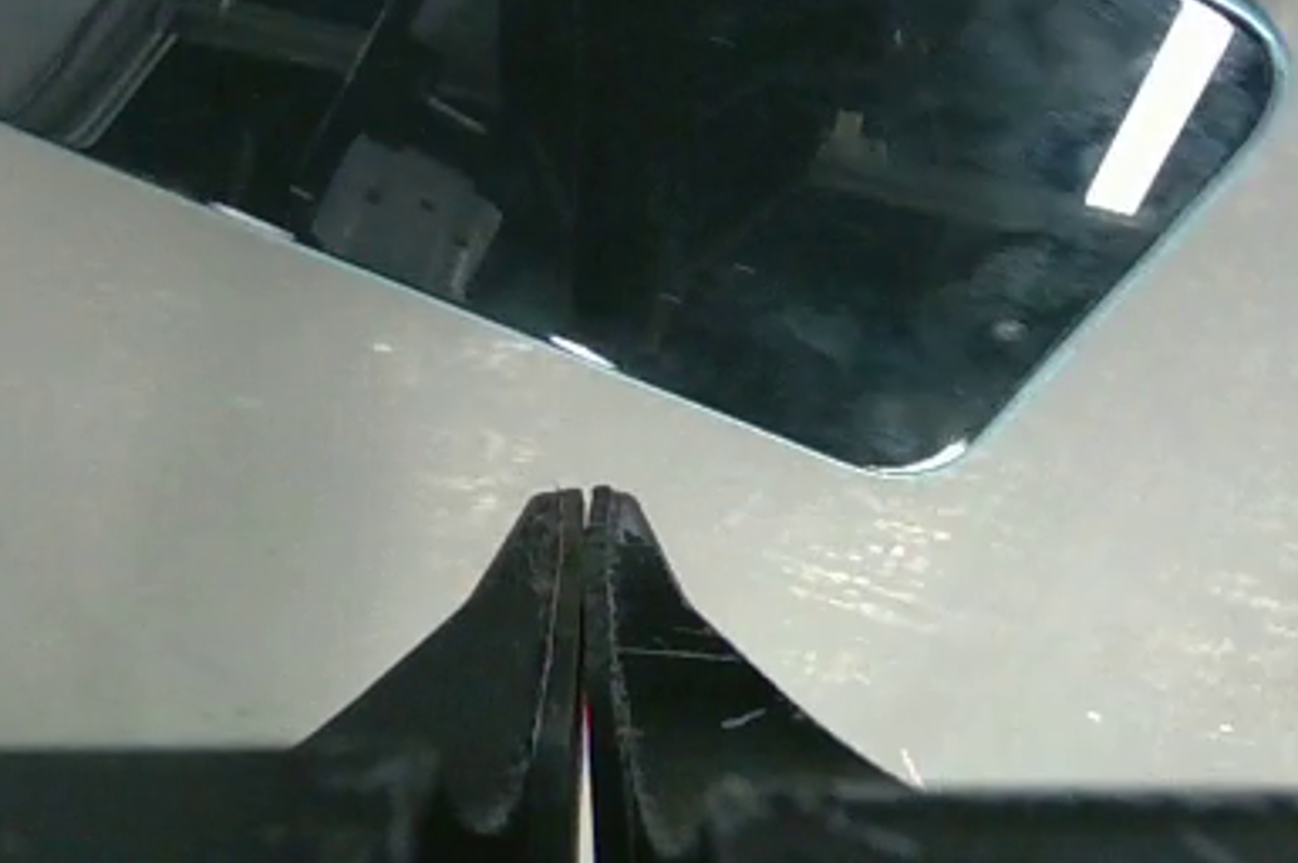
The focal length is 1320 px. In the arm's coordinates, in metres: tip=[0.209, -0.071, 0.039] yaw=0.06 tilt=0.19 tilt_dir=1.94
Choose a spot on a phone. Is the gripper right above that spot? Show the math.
Phone: at (547, 1)
Going straight down, the gripper lands at: (600, 369)
Error right in the image ≈ -0.005 m
Error up in the image ≈ 0.051 m
Image right, in the arm's axes = (cos(yaw), sin(yaw)) = (cos(0.06), sin(0.06)) = (0.998, 0.060)
Image up, in the arm's axes = (-sin(yaw), cos(yaw)) = (-0.060, 0.998)
Move = error right × image right + error up × image up = -0.005 × (0.998, 0.060) + 0.051 × (-0.060, 0.998) = (-0.008, 0.051) m
New position = tip + move = (0.209, -0.071) + (-0.008, 0.051) = (0.201, -0.020) m
Length of the move = √((-0.008)² + 0.051²) = 0.052 m
Lined up (within 0.02 m)? 0.052 ≥ 0.02, so no
